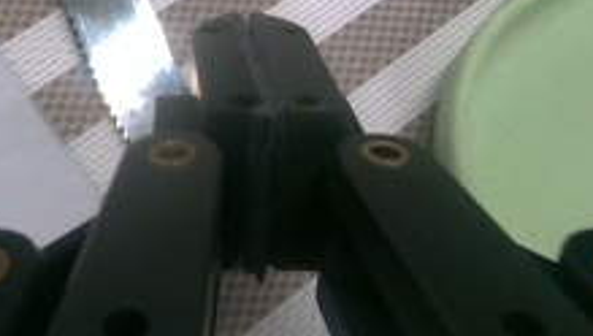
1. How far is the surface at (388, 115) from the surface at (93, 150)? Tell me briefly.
roughly 5.5cm
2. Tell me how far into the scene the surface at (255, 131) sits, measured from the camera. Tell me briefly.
8.4cm or so.
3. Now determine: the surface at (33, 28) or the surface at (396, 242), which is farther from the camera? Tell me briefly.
That's the surface at (33, 28).
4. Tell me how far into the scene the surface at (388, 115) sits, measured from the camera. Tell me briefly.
I'd say 11.5cm.
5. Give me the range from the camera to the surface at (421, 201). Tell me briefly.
7.4cm or so.
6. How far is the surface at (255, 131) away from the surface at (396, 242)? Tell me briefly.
Just about 2.7cm.
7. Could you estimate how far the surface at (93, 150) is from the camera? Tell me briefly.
It's roughly 10.1cm from the lens.
